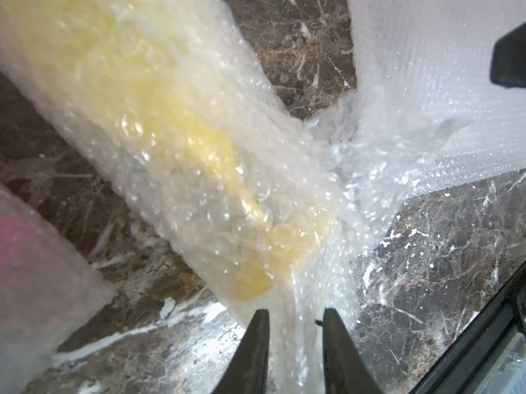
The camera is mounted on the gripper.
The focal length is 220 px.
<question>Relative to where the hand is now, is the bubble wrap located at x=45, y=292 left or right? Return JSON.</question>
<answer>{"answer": "left"}</answer>
